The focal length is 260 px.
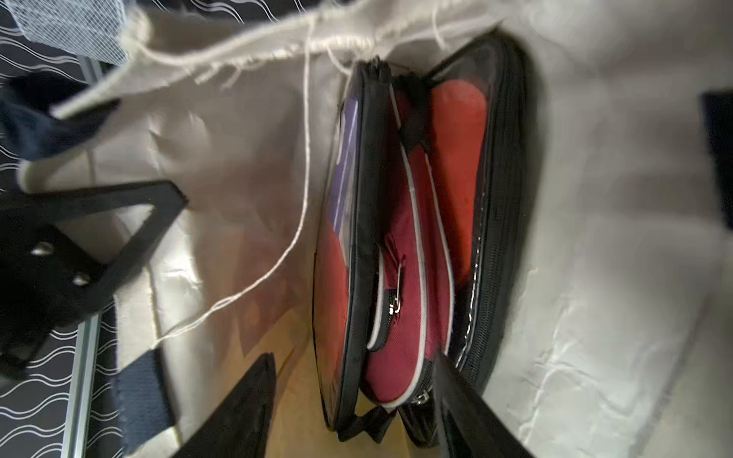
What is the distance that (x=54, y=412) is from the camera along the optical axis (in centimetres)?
49.8

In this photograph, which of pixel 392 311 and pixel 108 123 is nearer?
pixel 108 123

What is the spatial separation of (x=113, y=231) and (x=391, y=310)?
0.608 ft

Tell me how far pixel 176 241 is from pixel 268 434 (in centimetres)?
14.6

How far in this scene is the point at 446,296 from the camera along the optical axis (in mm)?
162

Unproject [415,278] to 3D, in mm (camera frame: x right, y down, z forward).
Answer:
(39, 33, 174)

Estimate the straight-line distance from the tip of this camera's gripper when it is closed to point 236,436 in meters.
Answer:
0.045

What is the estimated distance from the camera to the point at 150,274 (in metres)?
0.166

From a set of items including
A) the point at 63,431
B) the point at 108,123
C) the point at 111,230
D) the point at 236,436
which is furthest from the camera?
the point at 63,431

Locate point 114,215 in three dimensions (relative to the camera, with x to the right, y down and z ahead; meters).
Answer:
(-0.146, -0.006, 0.154)

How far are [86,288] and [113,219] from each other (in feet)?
0.128

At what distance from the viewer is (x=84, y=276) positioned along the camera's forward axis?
0.148 metres

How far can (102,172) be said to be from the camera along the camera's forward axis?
14.4cm

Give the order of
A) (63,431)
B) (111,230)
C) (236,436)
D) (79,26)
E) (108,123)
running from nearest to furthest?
(236,436) → (108,123) → (111,230) → (79,26) → (63,431)

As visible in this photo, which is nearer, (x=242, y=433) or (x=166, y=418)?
(x=242, y=433)

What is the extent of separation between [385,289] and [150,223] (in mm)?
160

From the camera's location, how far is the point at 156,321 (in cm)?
16.3

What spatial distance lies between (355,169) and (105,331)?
28.95 inches

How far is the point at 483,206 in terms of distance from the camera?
13.4 cm

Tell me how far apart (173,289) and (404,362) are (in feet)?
0.537

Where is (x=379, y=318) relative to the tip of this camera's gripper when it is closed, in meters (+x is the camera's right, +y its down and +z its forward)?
(0.016, 0.015, 0.099)

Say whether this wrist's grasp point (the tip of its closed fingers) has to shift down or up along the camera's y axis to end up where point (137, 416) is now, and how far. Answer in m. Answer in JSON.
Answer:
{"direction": "down", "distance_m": 0.054}

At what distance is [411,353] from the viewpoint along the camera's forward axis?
0.577 ft

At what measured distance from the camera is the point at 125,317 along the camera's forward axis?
161mm

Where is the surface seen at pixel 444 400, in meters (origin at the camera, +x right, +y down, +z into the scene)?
(0.027, 0.050, 0.078)

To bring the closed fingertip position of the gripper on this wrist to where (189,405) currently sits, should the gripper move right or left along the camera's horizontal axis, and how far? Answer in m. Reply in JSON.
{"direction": "left", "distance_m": 0.105}
